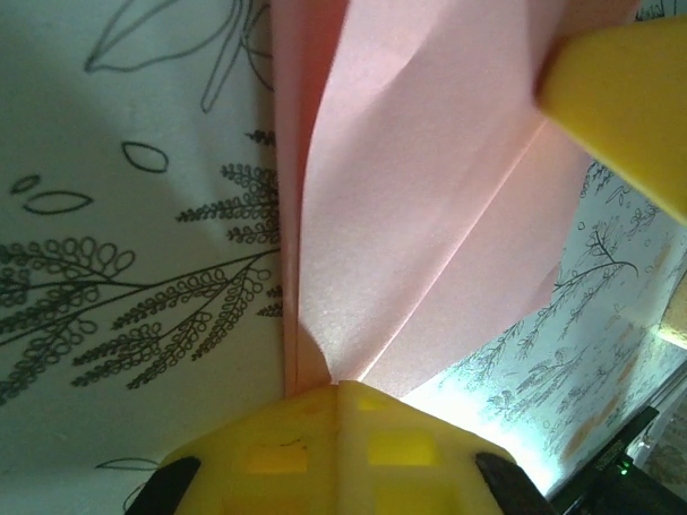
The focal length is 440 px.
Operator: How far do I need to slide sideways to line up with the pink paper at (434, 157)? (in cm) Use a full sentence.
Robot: The lateral shift required before the jaws line up with the pink paper at (434, 157) is 1.7 centimetres to the right.
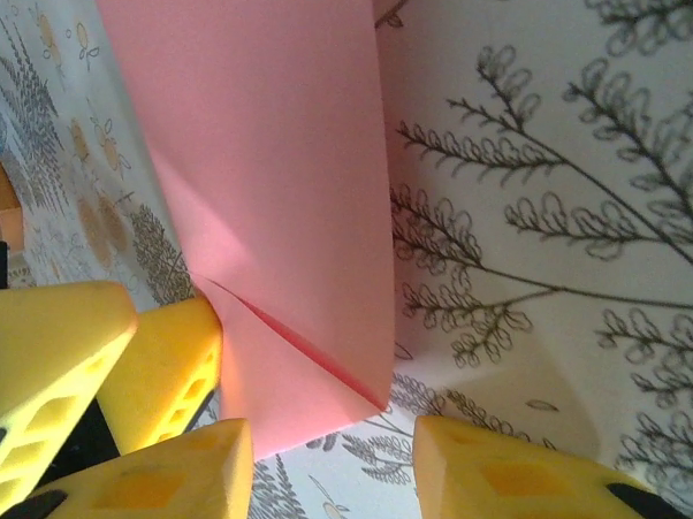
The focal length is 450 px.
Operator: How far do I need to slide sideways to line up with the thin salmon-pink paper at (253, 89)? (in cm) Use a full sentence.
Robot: The lateral shift required before the jaws line up with the thin salmon-pink paper at (253, 89) is 1.6 centimetres to the left.
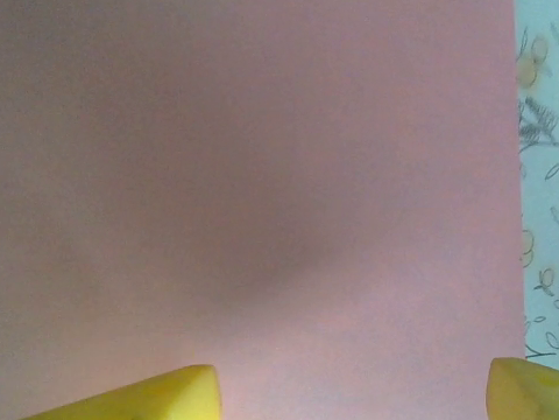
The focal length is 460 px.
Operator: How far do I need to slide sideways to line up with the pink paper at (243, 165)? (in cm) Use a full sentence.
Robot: The lateral shift required before the jaws line up with the pink paper at (243, 165) is 2.6 centimetres to the left.
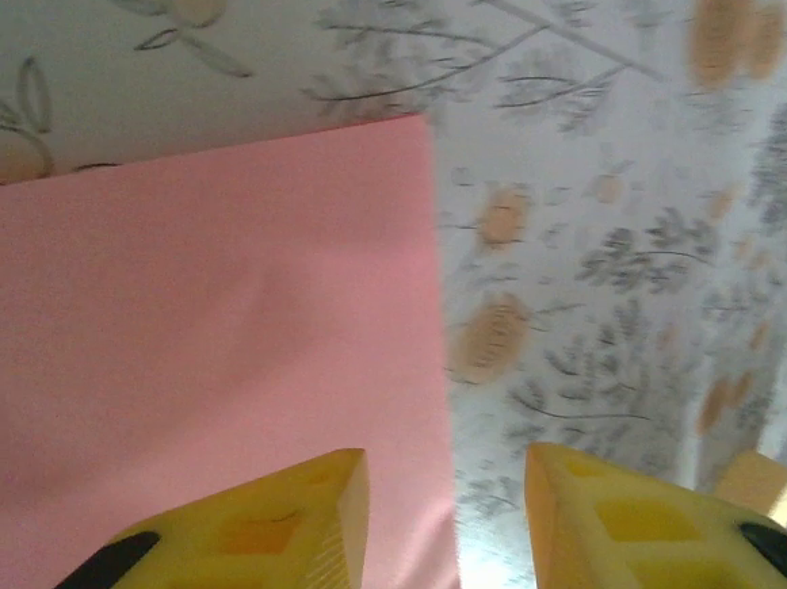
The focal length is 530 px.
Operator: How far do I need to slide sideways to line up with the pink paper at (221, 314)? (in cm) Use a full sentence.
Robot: The lateral shift required before the jaws line up with the pink paper at (221, 314) is 4.4 centimetres to the left.
